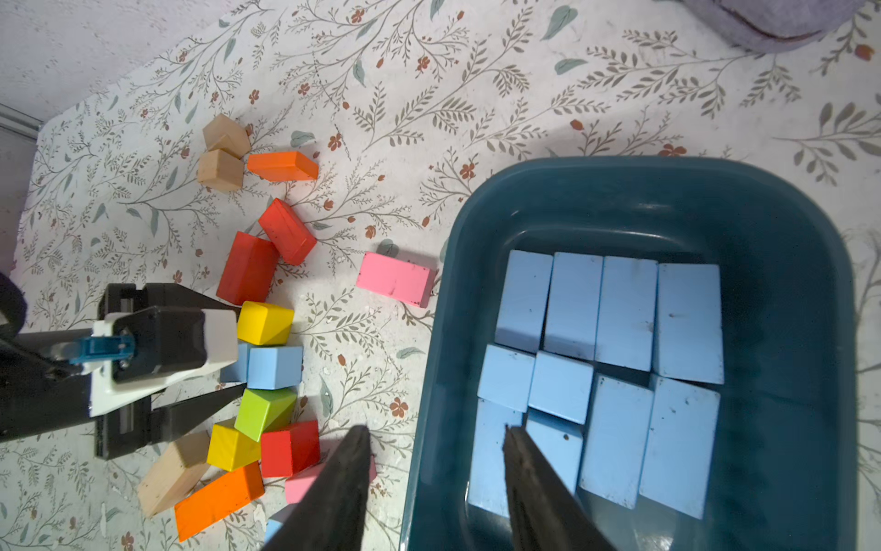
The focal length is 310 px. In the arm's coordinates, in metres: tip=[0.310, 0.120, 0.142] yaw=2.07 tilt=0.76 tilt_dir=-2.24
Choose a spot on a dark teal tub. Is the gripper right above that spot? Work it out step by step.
Dark teal tub: pixel (786, 228)
Spot straight below the gripper: (496, 398)
Offset right in the picture ≈ 0.136 m
Offset up in the picture ≈ 0.078 m
Picture right, in the arm's axes = (cos(yaw), sin(yaw)) = (cos(2.07), sin(2.07)) = (-0.479, 0.878)
Picture up, in the arm's axes = (-sin(yaw), cos(yaw)) = (-0.878, -0.479)
Move = offset right × picture right + offset up × picture up = 0.136 × (-0.479, 0.878) + 0.078 × (-0.878, -0.479) = (-0.134, 0.082) m
New position = tip + move = (0.310, 0.120) + (-0.134, 0.082) = (0.176, 0.202) m
Distance to move = √((-0.134)² + 0.082²) = 0.157 m
Lined up (within 0.02 m)? 0.157 ≥ 0.02, so no
